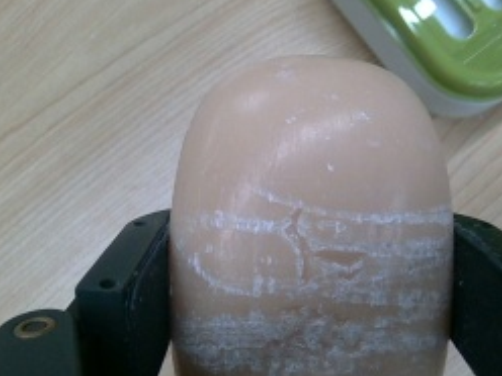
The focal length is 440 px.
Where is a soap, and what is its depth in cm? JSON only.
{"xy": [310, 231], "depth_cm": 7.3}
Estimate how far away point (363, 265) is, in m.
0.074
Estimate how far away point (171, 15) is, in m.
0.178
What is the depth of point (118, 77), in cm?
17.7
